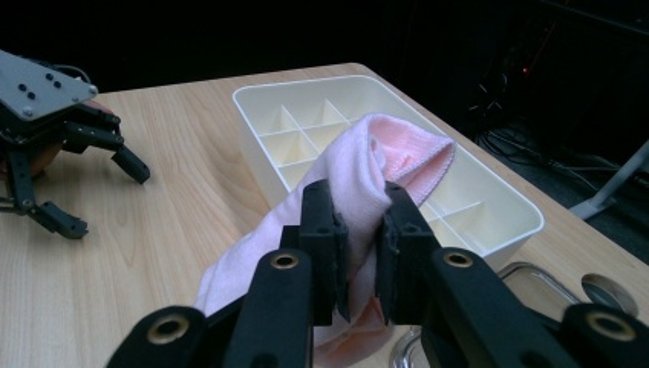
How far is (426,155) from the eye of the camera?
11.5 cm

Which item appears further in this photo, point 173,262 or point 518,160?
point 518,160

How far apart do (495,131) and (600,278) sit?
1657 mm

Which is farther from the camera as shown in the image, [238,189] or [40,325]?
[238,189]

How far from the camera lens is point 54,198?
0.329m

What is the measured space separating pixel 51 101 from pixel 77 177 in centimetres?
12.7

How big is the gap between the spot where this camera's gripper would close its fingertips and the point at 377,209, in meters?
0.026

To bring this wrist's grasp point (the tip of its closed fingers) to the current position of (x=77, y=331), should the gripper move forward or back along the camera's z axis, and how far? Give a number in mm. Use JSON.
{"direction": "forward", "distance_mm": 128}

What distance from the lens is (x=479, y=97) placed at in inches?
65.24

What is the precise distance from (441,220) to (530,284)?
0.115 m

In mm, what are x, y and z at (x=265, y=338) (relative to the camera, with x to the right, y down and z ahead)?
(-9, 23, 50)

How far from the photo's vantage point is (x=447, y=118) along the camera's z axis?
164.9 centimetres

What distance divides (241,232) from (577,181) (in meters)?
1.790

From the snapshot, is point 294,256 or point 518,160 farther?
point 518,160

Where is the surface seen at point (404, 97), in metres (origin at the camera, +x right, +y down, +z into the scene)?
(0.142, -0.152, 0.585)

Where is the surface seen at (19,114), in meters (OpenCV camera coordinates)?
(-0.218, -0.050, 0.236)

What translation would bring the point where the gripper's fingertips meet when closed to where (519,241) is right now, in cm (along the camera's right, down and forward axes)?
(14.6, 3.9, 14.9)

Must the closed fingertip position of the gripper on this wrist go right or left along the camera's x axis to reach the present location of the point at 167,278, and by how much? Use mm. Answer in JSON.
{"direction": "left", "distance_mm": 141}

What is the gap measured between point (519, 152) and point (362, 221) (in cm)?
190.0

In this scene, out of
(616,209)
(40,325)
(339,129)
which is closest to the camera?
(40,325)

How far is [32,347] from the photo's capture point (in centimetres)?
23.0

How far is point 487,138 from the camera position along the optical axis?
1.754 meters

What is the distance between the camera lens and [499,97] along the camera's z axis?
1725 millimetres

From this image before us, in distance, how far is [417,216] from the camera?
81 millimetres

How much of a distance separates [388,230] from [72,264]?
0.308 metres

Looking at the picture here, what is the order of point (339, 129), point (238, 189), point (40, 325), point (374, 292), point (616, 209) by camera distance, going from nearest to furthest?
1. point (374, 292)
2. point (40, 325)
3. point (238, 189)
4. point (339, 129)
5. point (616, 209)

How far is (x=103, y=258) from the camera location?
0.940 feet
